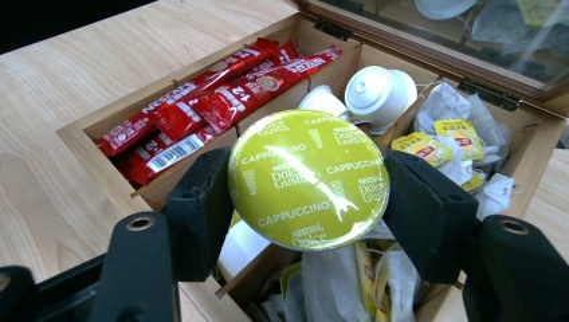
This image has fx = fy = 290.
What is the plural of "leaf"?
The plural of "leaf" is "leaves".

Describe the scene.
A black gripper holds a round, shiny capsule above an open wooden box with compartments. The box contains red packets, white capsules and small yellow and white packets. It sits on a light wood-grain surface.

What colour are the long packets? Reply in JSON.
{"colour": "red"}

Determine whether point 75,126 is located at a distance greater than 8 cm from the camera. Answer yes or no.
yes

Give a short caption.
Gripper holding a capsule above a wooden box

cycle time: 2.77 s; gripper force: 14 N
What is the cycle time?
2.77 s

